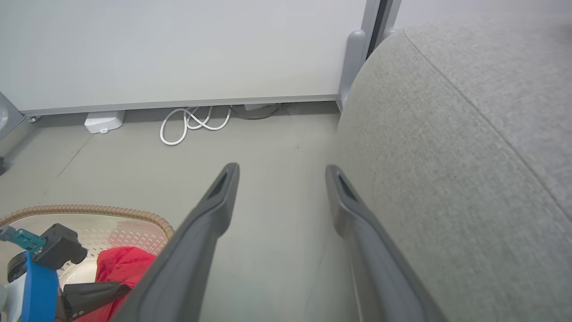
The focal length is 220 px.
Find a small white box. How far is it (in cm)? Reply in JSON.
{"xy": [103, 121], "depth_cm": 60.7}
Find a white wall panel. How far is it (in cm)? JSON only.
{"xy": [178, 44], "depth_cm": 47.1}
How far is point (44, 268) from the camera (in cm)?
18.9
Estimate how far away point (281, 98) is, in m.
0.585
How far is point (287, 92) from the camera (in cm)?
57.3
